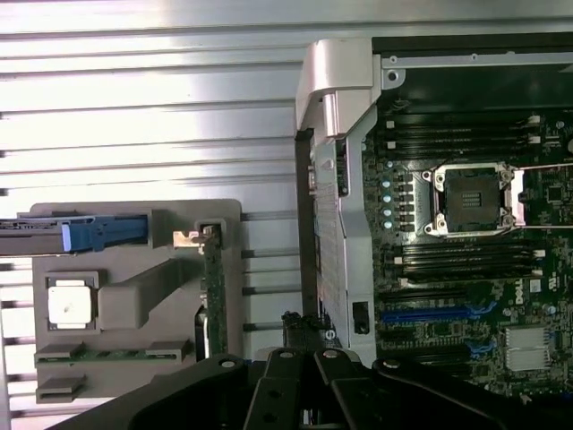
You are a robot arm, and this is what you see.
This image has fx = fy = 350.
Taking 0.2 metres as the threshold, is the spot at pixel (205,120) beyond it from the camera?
Yes

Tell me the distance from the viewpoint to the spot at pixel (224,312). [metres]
Roughly 0.348 metres

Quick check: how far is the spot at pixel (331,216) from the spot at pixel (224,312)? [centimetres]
Roughly 16.6 centimetres

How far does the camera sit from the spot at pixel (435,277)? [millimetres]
Roughly 359 millimetres

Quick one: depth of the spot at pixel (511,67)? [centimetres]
Roughly 22.0 centimetres

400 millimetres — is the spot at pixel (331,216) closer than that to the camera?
Yes

